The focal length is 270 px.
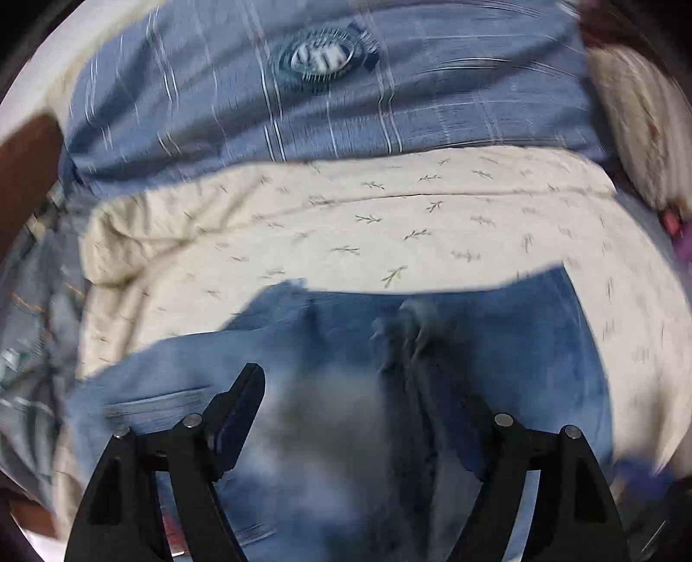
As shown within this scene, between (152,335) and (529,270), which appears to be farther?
(152,335)

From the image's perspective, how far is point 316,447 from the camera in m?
0.137

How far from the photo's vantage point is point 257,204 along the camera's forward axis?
309 millimetres

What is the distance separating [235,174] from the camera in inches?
12.47

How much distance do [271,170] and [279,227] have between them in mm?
112

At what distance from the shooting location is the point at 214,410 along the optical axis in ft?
0.247

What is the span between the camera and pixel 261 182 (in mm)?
324

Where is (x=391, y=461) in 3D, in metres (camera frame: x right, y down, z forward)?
(0.027, 0.094, 0.129)

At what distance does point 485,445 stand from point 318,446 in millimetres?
104

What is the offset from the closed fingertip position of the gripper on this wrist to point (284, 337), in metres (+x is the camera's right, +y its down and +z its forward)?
(-0.037, -0.010, 0.031)

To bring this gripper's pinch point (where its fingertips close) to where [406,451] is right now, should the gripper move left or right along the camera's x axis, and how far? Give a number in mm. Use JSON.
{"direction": "right", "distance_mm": 35}

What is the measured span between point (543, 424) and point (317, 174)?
1.132 ft

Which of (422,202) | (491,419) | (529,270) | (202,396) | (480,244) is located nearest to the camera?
(491,419)

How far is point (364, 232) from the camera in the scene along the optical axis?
0.814 ft

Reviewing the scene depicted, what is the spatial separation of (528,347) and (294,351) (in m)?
0.150

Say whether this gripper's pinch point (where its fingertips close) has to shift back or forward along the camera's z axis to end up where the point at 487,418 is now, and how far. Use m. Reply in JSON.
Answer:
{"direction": "back", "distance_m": 0.060}

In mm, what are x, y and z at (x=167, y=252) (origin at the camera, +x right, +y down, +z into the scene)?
(-232, -58, 286)

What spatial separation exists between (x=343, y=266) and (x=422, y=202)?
0.116m

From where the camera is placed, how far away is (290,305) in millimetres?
172

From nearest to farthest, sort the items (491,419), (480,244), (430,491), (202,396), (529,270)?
(491,419)
(430,491)
(202,396)
(529,270)
(480,244)

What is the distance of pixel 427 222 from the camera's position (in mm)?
243

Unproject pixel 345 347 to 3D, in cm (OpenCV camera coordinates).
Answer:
(0.1, 3.3, 17.0)

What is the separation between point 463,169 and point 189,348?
34.5 centimetres

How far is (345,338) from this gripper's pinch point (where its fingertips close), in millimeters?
43

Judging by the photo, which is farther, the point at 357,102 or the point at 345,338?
the point at 357,102

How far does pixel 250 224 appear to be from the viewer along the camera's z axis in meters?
0.296

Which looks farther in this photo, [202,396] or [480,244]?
[480,244]
